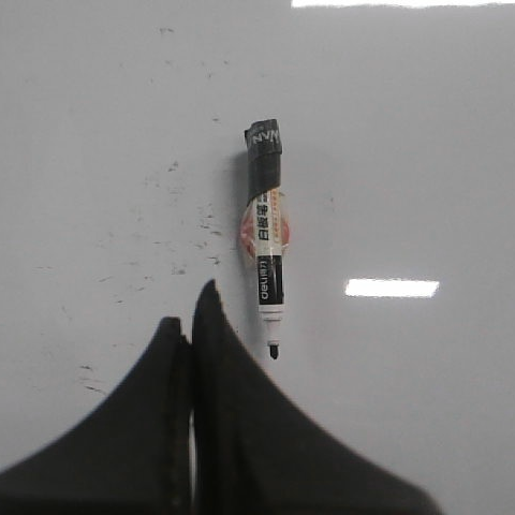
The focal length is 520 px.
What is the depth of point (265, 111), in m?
0.341
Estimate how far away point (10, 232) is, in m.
0.335
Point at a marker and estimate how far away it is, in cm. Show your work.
Location: (265, 225)
Opposite edges: (264, 120), (264, 330)
Size in pixels = 330 - 120 = 210 px
True size ≈ 12.5 cm
Distance from the camera = focal length * true size / size in pixels = 520 * 12.5 / 210 = 31.0 cm
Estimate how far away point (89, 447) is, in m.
0.068
